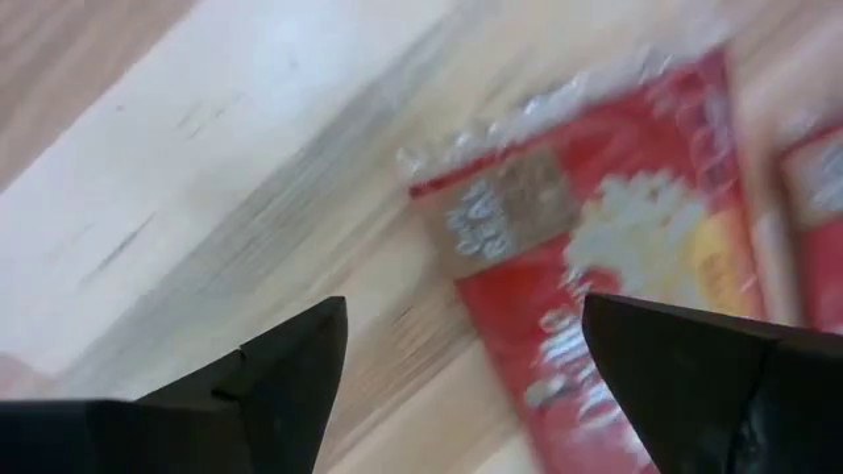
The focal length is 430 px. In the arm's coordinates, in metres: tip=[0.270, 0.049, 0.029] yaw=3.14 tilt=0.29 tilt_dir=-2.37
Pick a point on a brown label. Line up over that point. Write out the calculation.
Brown label: at (498, 221)
Spot straight below the gripper: (446, 296)
Gap right in the picture ≈ 0.014 m
Gap up in the picture ≈ 0.023 m
Picture right, in the arm's axes = (cos(yaw), sin(yaw)) = (cos(3.14), sin(3.14)) = (-1.000, 0.002)
Picture up, in the arm's axes = (-sin(yaw), cos(yaw)) = (-0.002, -1.000)
Move = gap right × picture right + gap up × picture up = 0.014 × (-1.000, 0.002) + 0.023 × (-0.002, -1.000) = (-0.014, -0.023) m
Target = tip + move = (0.270, 0.049) + (-0.014, -0.023) = (0.256, 0.026) m
Length of the move = √((-0.014)² + (-0.023)²) = 0.027 m
Lined up to begin with (within 0.02 m)? 0.027 ≥ 0.02, so no
